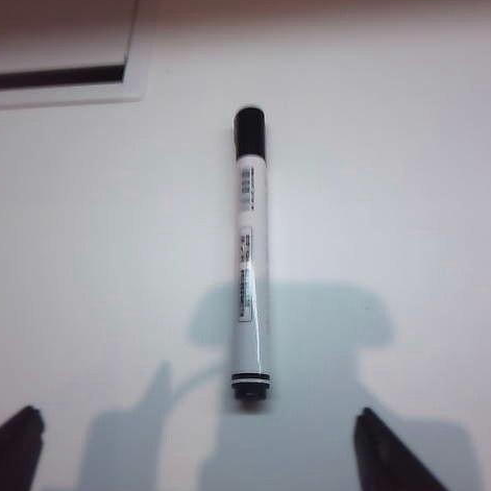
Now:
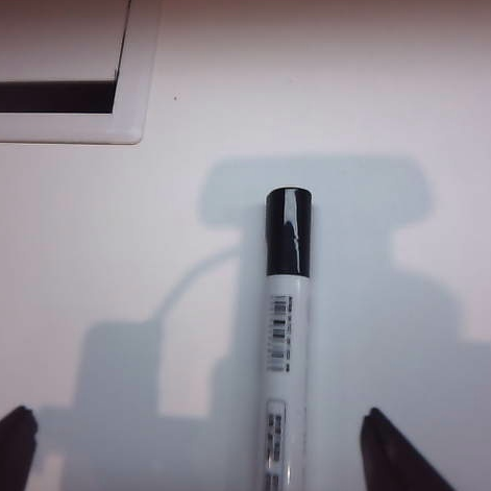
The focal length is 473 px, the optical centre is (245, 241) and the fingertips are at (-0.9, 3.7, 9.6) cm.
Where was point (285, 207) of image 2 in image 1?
[247, 117]
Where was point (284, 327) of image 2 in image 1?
[249, 185]
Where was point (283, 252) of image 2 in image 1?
[246, 143]
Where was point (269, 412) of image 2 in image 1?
[241, 236]
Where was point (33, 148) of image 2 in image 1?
[60, 109]
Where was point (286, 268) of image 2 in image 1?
[249, 151]
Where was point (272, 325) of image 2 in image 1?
[241, 186]
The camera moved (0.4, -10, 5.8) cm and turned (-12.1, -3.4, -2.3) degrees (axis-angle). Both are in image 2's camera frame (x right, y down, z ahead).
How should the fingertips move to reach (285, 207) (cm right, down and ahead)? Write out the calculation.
Same point in image 1: (247, 117)
Lens distortion: small
Without the rotation = (247, 117) rotated by (12.1, 3.4, 2.3) degrees = (284, 3)
Shift in y = 3 - 207 = -204 px
Pixels from centre = 3 - 241 = -238 px
Depth = (focal length × move down - pixels from centre × move ahead) / shift = (473 × (-10) - (-238) × 5.8) / (-204) = (-4730 - (-1380.4)) / (-204) = -3349.6 / (-204) = 16.4 cm
Right of the camera = (x - centre x) × depth / focal length = (285 - 245) × 16.4 / 473 = 1.4 cm
Down from the camera = (y - centre y) × depth / focal length = (207 - 241) × 16.4 / 473 = -1.2 cm
From the fingertips = (right, down, depth) - fingertips = (1.4, -1.2, 16.4) - (-0.9, 3.7, 9.6) = (2.3, -4.9, 6.8) cm
Between the fingers? no
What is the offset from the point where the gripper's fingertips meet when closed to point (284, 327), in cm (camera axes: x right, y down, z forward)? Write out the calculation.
Same point in image 1: (249, 185)
Lens distortion: small
Without the rotation = (249, 185) rotated by (12.1, 3.4, 2.3) degrees = (283, 80)
Shift in y = 80 - 327 = -247 px
Pixels from centre = 80 - 241 = -161 px
Depth = (focal length × move down - pixels from centre × move ahead) / shift = (473 × (-10) - (-161) × 5.8) / (-247) = (-4730 - (-933.8)) / (-247) = -3796.2 / (-247) = 15.4 cm
Right of the camera = (x - centre x) × depth / focal length = (284 - 245) × 15.4 / 473 = 1.3 cm
Down from the camera = (y - centre y) × depth / focal length = (327 - 241) × 15.4 / 473 = 2.8 cm
From the fingertips = (right, down, depth) - fingertips = (1.3, 2.8, 15.4) - (-0.9, 3.7, 9.6) = (2.2, -0.9, 5.8) cm
Between the fingers? no
